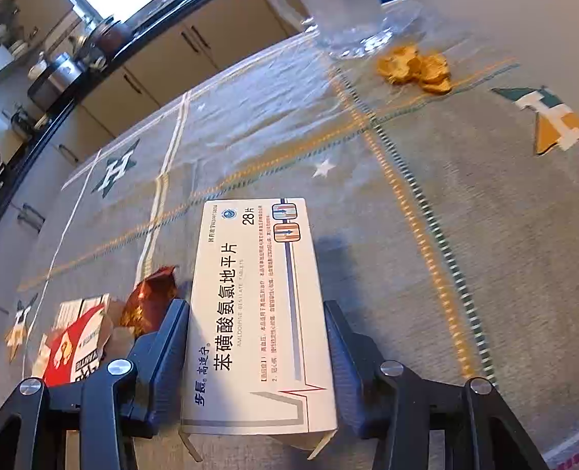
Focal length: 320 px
more distant of the spot at pixel <402, 268> / the spot at pixel <284, 313>: The spot at pixel <402, 268>
distance the spot at pixel <82, 121> to the spot at pixel <402, 268>: 171 cm
the spot at pixel <166, 39> distance to camera: 114 cm
the spot at pixel <108, 399> depth value: 6 cm
3D distance between the spot at pixel <166, 39> and the spot at pixel <284, 313>: 148 cm
d(the spot at pixel <508, 98>, the spot at pixel <413, 343>): 19 cm
the spot at pixel <413, 343> camera distance: 13 cm
